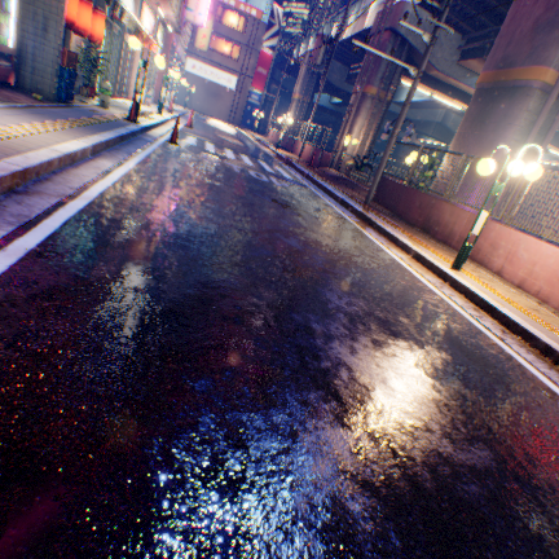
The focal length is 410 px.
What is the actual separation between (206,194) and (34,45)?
662 centimetres

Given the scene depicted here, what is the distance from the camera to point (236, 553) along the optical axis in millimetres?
1457

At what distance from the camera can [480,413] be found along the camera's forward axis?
3122mm

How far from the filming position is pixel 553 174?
8.09 metres

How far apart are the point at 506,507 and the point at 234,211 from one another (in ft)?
19.2

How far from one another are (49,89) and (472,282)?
10831mm

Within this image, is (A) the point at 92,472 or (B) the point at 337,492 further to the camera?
(B) the point at 337,492

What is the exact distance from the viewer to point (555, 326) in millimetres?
6112

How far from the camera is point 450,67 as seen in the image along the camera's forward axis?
2416cm

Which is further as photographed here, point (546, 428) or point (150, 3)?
point (150, 3)

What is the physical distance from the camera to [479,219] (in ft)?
24.5

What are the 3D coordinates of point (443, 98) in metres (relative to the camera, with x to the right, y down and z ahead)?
(10.40, -11.23, 26.83)

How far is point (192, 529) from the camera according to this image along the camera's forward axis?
1.50 meters

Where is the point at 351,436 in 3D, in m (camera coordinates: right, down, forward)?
(0.42, 0.93, 2.33)

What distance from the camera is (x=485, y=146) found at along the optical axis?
13.0m

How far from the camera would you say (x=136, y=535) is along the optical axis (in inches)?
55.8

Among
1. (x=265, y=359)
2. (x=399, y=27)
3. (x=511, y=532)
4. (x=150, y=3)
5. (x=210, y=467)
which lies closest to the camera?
(x=210, y=467)

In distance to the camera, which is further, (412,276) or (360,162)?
(360,162)

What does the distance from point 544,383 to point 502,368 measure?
1.56 ft

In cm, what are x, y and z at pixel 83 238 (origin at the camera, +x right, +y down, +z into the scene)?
(-174, -34, 384)

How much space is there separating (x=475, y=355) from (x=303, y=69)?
4629 centimetres

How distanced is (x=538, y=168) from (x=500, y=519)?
6.60m

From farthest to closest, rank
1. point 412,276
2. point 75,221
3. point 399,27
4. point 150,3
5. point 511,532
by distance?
point 399,27
point 150,3
point 412,276
point 75,221
point 511,532
